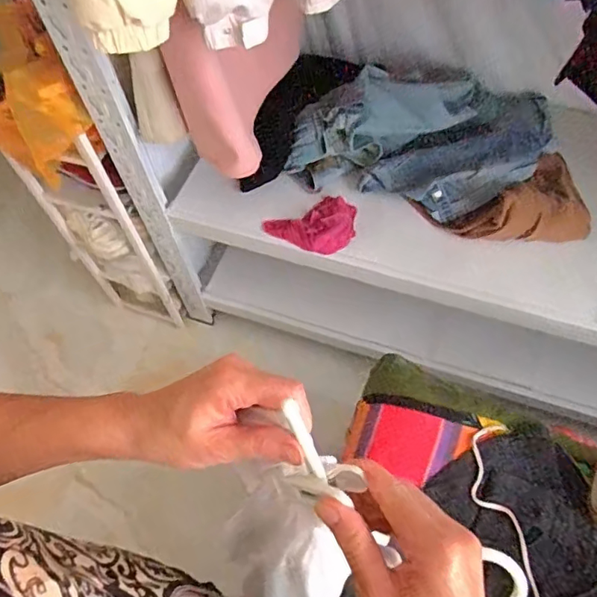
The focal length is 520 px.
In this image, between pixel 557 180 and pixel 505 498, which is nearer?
pixel 505 498

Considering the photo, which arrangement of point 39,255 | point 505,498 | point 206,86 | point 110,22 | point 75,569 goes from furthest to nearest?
point 39,255
point 206,86
point 505,498
point 110,22
point 75,569

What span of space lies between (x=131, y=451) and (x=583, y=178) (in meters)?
1.15

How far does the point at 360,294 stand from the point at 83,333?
887 mm

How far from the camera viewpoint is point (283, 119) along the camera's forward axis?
47.91 inches

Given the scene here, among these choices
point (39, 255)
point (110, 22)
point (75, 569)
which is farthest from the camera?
point (39, 255)

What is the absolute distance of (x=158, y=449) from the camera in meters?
0.35

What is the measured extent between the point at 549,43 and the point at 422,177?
19.02 inches

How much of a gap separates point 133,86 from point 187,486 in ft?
2.74

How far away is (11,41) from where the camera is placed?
101.3cm

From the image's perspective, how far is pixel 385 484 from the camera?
318mm

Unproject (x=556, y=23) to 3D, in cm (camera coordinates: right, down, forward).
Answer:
(60.0, -64.0, 120.6)

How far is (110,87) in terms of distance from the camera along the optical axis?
903 mm

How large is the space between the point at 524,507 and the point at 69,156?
991 millimetres

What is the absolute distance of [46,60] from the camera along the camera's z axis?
40.75 inches

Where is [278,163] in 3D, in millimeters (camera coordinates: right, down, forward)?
(-44, -302, 1163)

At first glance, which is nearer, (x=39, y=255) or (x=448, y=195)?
(x=448, y=195)

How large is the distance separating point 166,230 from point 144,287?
32.1cm

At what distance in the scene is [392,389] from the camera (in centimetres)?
93.2

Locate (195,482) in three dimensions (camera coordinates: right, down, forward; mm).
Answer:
(-230, 412, 1159)

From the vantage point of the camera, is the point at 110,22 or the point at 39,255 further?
the point at 39,255

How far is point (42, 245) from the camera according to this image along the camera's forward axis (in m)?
1.75

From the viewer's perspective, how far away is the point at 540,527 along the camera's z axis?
0.79m
